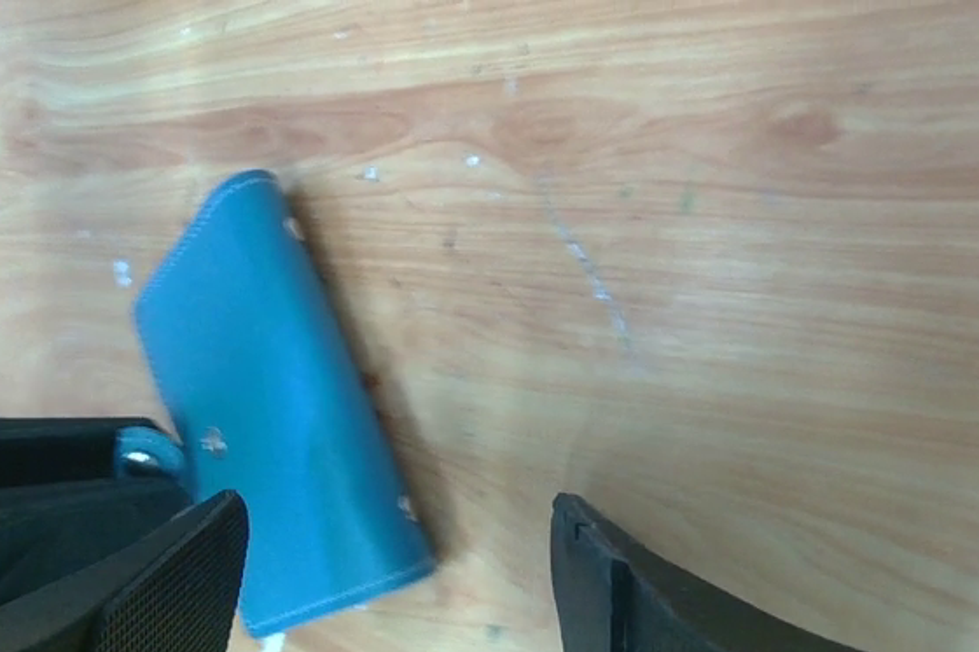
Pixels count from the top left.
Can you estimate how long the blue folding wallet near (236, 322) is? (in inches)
About 4.0 inches

